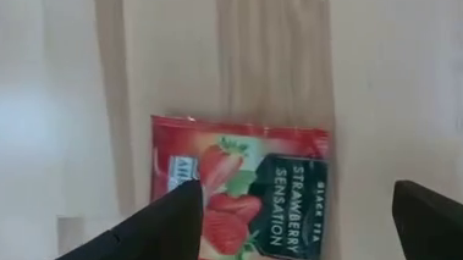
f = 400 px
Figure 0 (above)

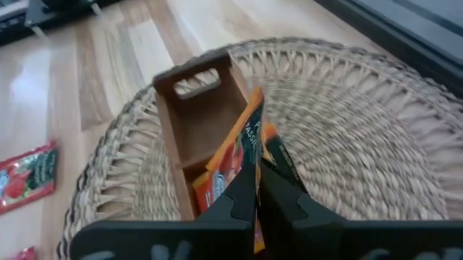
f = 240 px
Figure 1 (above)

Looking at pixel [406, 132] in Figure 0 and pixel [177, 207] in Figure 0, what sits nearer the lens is pixel [177, 207] in Figure 0.
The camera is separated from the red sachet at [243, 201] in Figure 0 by 15.9cm.
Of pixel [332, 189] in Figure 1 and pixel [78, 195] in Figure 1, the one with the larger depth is pixel [78, 195] in Figure 1.
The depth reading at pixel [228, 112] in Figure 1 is 22.0cm.
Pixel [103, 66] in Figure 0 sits 18.1cm from the camera.
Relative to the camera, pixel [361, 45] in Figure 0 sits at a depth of 14.5cm.
